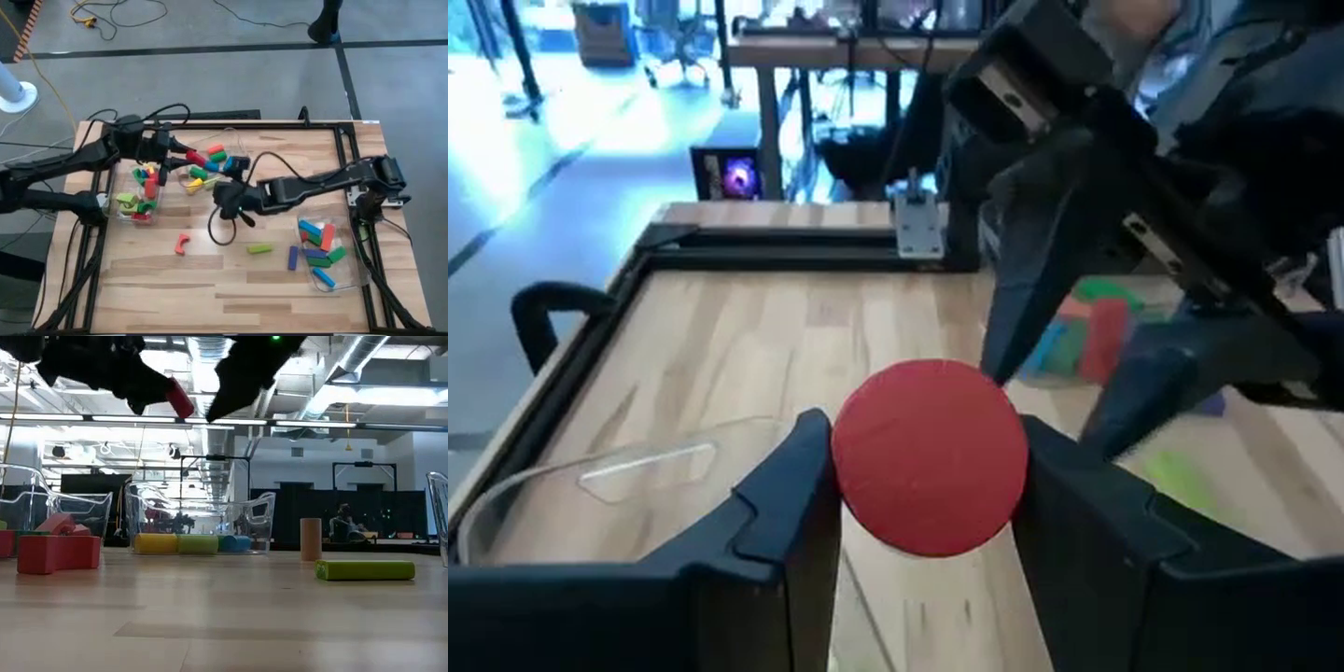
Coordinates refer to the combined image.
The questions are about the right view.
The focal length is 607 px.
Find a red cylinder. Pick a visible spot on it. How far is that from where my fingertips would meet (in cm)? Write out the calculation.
Where the fingertips would meet: pixel (919, 447), depth ≈ 11.0 cm
Red cylinder: pixel (928, 457), depth ≈ 9.3 cm
Forward = object depth − fingertip depth = 9.3 − 11.0 = -1.7 cm
Right of the fingertips ≈ 0.0 cm
Down from the fingertips ≈ -0.1 cm
Distance = √(forward² + right² + down²) = √((-1.7)² + 0.0² + (-0.1)²) = 1.7 cm
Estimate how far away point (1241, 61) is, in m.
0.20
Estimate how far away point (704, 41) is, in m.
4.47
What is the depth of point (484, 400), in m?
1.82
